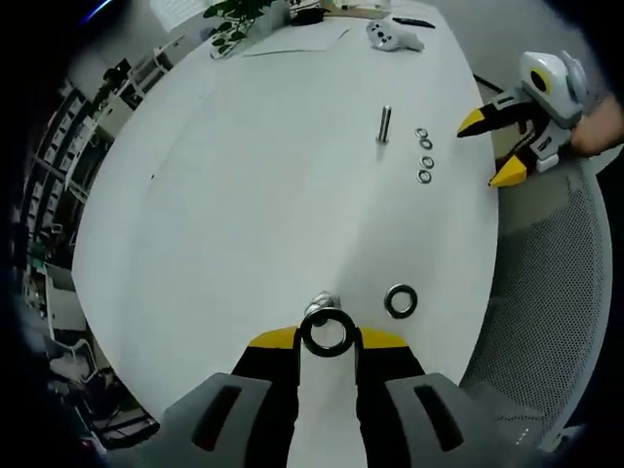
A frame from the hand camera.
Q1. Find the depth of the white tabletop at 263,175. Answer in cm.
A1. Approximately 26 cm

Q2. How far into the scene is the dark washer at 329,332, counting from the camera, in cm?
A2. Approximately 20 cm

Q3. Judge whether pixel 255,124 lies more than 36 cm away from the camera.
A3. No

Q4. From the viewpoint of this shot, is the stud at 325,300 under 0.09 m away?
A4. No

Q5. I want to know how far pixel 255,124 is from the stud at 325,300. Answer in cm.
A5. Approximately 29 cm

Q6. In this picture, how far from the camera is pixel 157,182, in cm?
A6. Approximately 29 cm

